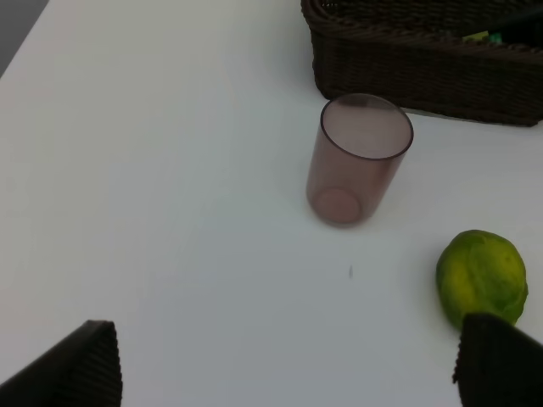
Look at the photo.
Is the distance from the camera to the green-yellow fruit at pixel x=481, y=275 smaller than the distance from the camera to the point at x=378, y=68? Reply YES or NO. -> YES
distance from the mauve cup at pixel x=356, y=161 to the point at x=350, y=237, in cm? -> 9.5
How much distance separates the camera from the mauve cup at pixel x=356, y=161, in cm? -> 35.5
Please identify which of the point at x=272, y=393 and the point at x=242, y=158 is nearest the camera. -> point at x=272, y=393
